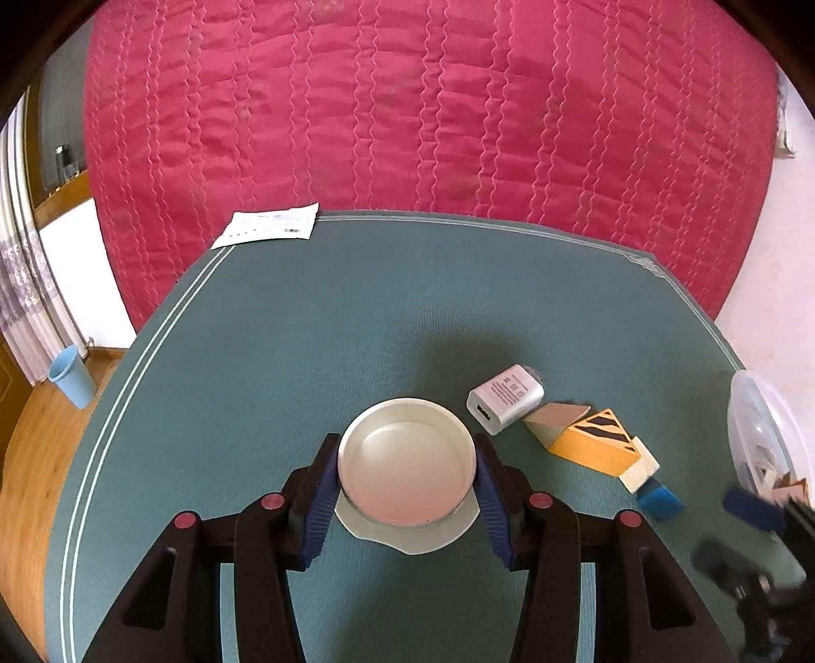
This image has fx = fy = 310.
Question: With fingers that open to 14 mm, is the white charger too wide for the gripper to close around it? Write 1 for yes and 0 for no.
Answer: 1

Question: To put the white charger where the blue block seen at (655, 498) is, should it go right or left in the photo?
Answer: Right

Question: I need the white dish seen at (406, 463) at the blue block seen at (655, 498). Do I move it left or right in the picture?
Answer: Right

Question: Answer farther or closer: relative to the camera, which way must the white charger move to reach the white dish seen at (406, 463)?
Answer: Closer

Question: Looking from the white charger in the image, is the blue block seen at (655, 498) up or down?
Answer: Down

